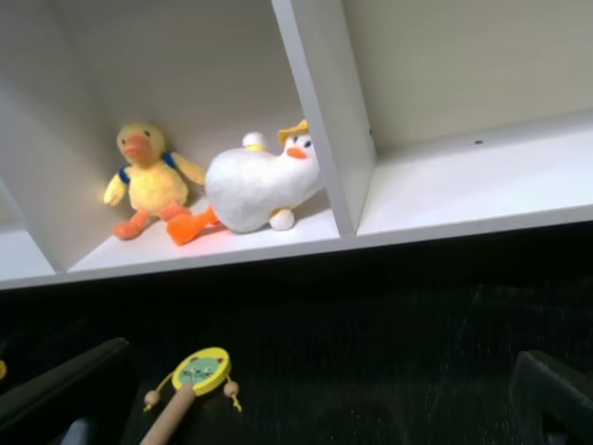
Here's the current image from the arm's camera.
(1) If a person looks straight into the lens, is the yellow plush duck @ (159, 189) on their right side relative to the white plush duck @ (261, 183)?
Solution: yes
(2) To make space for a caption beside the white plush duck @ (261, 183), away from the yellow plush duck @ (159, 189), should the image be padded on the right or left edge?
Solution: right
